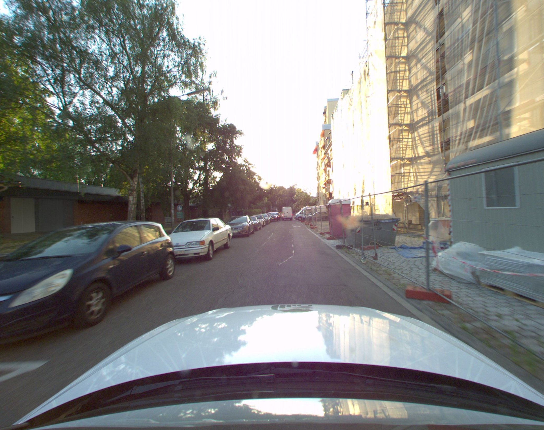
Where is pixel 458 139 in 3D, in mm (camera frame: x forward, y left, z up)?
(10557, -8295, 3315)

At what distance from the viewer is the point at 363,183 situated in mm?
23760

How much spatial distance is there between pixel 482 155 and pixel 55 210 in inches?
1217

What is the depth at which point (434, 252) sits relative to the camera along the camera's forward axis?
395 centimetres

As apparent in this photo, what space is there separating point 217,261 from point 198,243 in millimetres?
828

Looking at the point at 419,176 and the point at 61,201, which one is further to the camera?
the point at 61,201

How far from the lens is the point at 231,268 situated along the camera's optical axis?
6988mm

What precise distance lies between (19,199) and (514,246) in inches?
1167

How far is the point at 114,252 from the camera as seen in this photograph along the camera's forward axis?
4392mm

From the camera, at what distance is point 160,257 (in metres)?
5.85

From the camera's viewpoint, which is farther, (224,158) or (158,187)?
(224,158)

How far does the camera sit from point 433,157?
47.1ft

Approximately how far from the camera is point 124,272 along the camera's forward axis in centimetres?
454

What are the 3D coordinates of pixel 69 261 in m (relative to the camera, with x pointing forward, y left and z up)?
(3.79, 2.86, -0.65)

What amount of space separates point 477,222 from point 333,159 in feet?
115

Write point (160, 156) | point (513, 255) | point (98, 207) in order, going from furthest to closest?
point (98, 207)
point (160, 156)
point (513, 255)

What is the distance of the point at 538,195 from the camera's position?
4126mm

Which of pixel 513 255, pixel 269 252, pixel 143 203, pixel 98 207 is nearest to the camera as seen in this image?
pixel 513 255

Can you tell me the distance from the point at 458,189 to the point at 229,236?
8.82 meters

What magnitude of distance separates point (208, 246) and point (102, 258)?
452 cm

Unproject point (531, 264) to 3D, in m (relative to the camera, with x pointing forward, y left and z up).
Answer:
(3.57, -3.92, -0.74)

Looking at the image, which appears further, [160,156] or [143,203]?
[143,203]

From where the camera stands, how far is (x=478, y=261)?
459 centimetres
